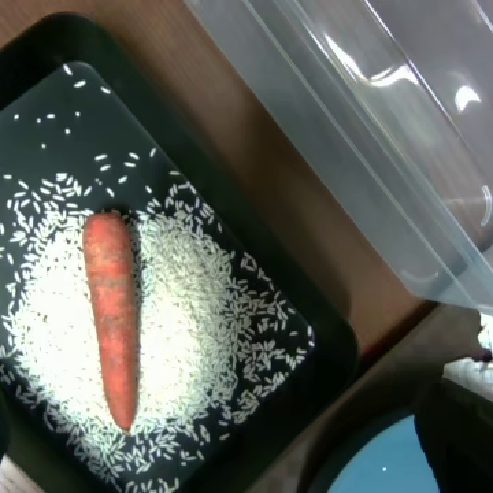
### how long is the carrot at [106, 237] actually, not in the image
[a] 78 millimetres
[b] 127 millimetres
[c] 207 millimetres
b

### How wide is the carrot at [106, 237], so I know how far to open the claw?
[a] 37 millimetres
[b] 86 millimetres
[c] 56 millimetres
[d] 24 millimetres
d

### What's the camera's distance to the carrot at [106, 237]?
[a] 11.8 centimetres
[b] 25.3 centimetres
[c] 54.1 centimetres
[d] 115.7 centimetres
b

